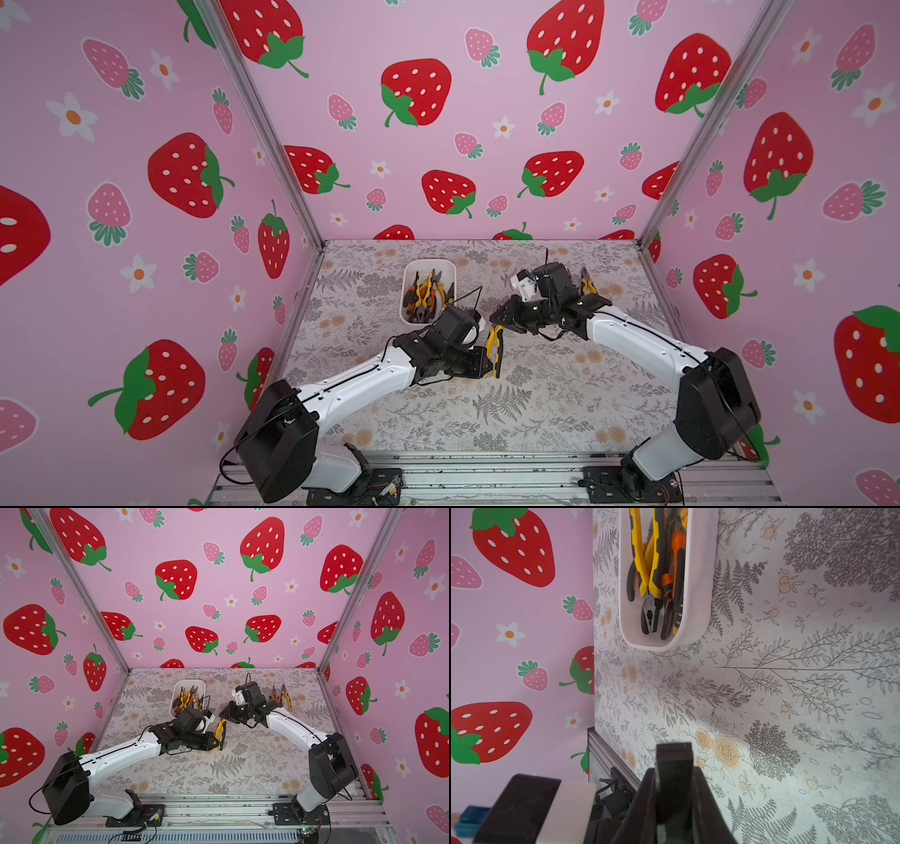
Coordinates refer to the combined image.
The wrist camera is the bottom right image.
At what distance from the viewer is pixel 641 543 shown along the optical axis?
0.281 metres

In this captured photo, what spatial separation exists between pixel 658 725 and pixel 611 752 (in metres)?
0.309

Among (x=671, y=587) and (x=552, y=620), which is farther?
(x=552, y=620)

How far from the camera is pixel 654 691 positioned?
0.384 m

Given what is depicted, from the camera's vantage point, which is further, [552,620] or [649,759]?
[552,620]

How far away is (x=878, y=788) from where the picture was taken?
0.161 meters

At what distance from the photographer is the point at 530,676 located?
1.837ft

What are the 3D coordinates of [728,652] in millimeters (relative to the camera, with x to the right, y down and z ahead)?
(70, -29, 252)

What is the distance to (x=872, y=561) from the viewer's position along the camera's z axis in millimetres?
151

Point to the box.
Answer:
(700, 595)

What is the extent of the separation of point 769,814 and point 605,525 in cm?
66.2

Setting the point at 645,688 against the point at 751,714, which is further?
the point at 645,688

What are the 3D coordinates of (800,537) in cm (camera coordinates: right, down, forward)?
(12.1, -12.6, 18.4)

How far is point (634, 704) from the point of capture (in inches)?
17.64

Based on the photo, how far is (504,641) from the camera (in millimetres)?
507

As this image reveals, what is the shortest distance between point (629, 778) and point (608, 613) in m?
0.417

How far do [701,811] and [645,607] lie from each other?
282 millimetres

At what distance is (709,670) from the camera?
278 millimetres
